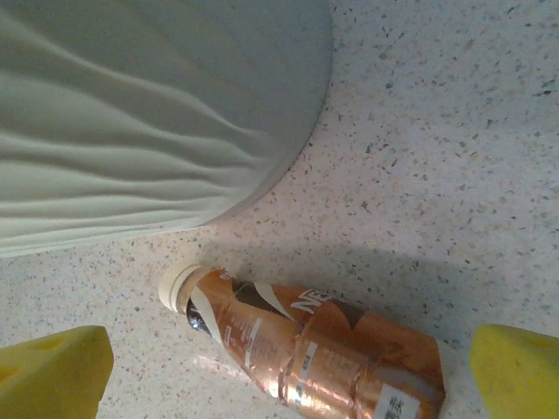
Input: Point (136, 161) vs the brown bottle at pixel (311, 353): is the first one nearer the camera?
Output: Yes.
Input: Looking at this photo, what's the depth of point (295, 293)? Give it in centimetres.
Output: The camera is 18.3 cm from point (295, 293).
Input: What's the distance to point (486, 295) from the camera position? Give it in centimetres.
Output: I'd estimate 17.8 cm.
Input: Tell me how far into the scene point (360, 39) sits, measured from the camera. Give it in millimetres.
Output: 206 mm, roughly.
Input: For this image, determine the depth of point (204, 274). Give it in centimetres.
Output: 21.2 cm.
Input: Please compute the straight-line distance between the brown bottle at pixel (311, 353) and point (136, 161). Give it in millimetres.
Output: Somewhere around 105 mm.
